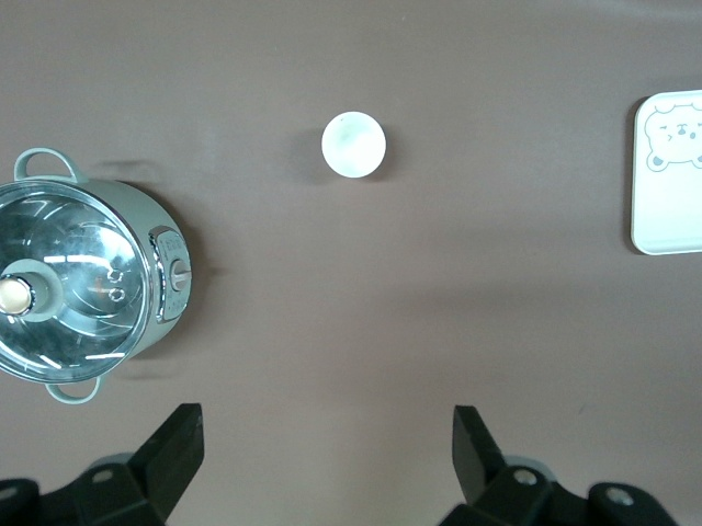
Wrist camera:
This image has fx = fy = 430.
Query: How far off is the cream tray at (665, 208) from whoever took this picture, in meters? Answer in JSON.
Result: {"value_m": 0.600}
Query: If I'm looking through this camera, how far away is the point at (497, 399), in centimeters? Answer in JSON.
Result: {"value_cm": 65.1}
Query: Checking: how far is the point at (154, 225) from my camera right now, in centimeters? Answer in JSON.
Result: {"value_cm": 52.5}
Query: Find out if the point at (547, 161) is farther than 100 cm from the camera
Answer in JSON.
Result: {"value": false}
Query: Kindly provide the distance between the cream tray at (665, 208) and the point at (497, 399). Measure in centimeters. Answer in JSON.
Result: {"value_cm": 36.7}
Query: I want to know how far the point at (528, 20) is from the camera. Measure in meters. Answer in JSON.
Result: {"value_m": 0.564}
